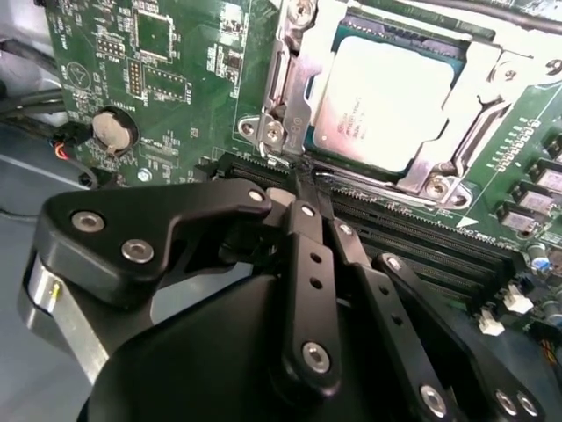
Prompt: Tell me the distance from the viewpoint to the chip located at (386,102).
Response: Measured from the camera, the chip located at (386,102) is 12.1 centimeters away.

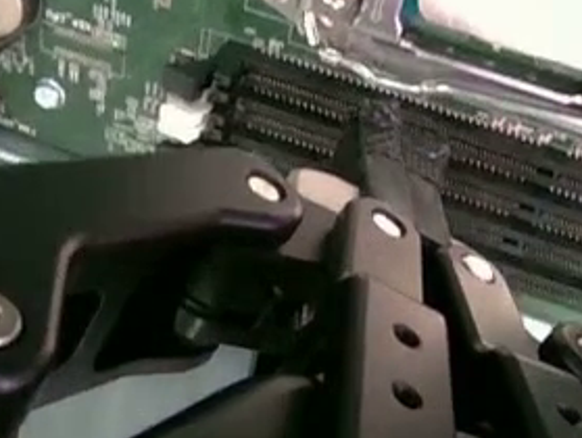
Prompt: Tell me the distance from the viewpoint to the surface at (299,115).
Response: Measured from the camera, the surface at (299,115) is 18.5 centimeters away.

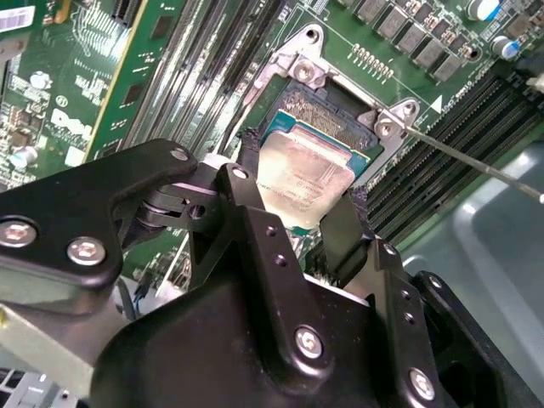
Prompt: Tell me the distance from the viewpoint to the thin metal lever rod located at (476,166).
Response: Measured from the camera, the thin metal lever rod located at (476,166) is 11.5 centimeters away.

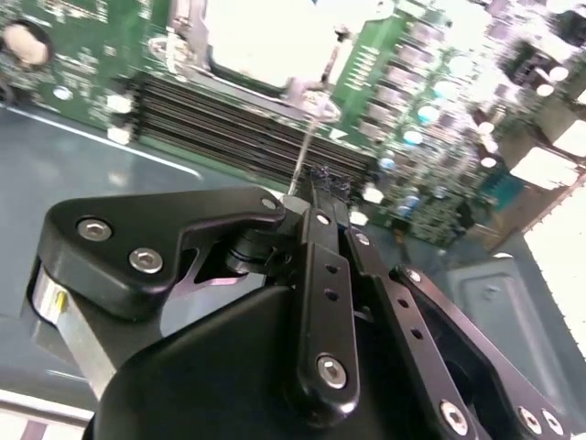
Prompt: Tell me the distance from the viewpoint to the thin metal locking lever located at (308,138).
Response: Measured from the camera, the thin metal locking lever located at (308,138) is 20.8 centimeters away.

